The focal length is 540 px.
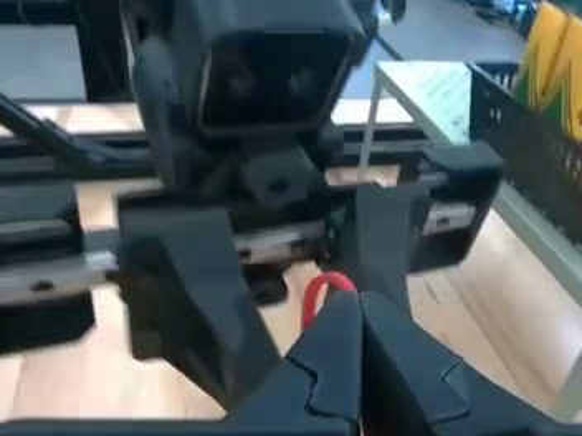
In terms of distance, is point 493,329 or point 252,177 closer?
point 252,177

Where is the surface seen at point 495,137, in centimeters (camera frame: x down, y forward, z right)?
(-4.9, 32.5, 12.6)

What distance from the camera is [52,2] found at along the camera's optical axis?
89.2cm

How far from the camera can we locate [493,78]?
34.4 cm

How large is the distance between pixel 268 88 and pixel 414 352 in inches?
4.18

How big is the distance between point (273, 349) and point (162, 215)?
0.167 ft

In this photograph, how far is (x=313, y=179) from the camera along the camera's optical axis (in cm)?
18.5

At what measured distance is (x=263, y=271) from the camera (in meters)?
0.197

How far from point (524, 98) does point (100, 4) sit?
819 mm

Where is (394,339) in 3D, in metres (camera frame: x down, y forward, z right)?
(0.019, 0.081, 0.016)

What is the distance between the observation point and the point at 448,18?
170.18 inches

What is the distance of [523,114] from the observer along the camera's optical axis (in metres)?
0.292

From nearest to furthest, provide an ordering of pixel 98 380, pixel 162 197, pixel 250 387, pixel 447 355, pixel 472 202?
pixel 447 355 < pixel 250 387 < pixel 162 197 < pixel 472 202 < pixel 98 380

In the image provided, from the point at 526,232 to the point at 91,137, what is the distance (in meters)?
0.474

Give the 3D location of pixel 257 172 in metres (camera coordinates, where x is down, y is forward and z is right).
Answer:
(-0.015, 0.177, -0.011)

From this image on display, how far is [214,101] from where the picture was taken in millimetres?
159

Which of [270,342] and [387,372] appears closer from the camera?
[387,372]

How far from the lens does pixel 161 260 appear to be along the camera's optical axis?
15.1cm

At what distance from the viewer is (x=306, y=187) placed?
0.183 metres

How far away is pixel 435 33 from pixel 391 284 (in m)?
4.151

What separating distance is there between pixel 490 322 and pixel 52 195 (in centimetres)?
37.7

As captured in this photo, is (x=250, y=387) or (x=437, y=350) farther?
(x=250, y=387)

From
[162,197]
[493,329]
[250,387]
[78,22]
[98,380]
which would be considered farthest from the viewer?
[78,22]
